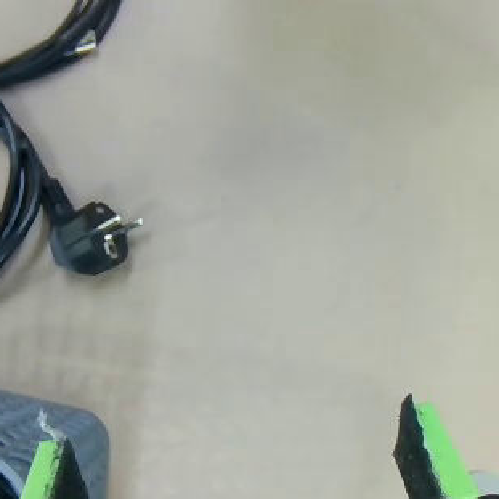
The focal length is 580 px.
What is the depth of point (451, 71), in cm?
31.2
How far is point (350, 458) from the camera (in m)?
0.321
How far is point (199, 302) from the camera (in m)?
0.326
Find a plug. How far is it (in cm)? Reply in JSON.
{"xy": [89, 241], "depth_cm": 30.0}
